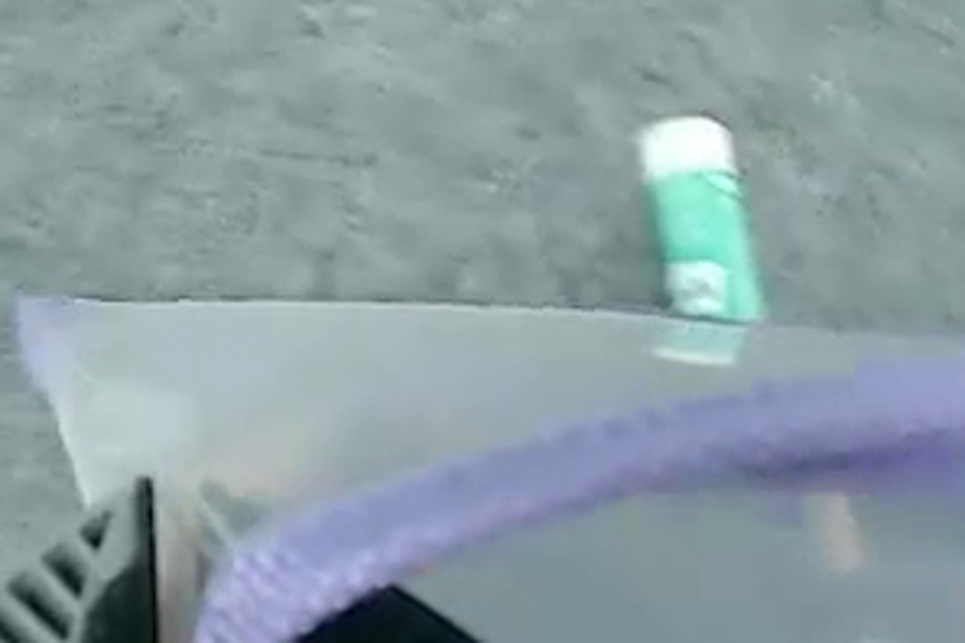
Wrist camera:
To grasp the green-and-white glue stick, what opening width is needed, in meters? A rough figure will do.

approximately 0.02 metres

